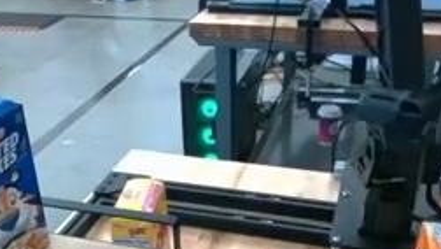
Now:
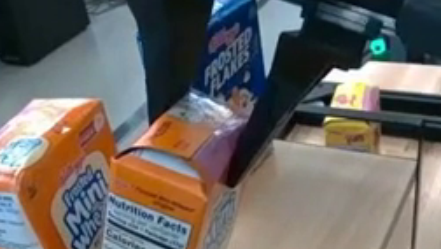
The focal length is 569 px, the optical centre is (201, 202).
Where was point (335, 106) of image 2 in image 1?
[118, 201]
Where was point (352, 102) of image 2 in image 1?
[136, 198]
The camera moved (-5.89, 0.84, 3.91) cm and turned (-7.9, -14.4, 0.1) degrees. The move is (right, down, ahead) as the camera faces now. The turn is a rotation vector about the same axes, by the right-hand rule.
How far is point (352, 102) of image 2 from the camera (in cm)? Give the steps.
Same point in image 1: (136, 198)
Lens distortion: small
With the camera's turn undone = (136, 198) rotated by (7.9, 14.4, -0.1) degrees = (280, 118)
Shift in x = 280 - 352 = -72 px
Pixels from centre = 280 - 201 = 79 px
Depth = (focal length * move right - pixels from centre * move ahead) / shift = (569 * (-5.89) - 79 * 3.91) / (-72) = (-3351.41 - 308.89) / (-72) = -3660.3 / (-72) = 50.8 cm
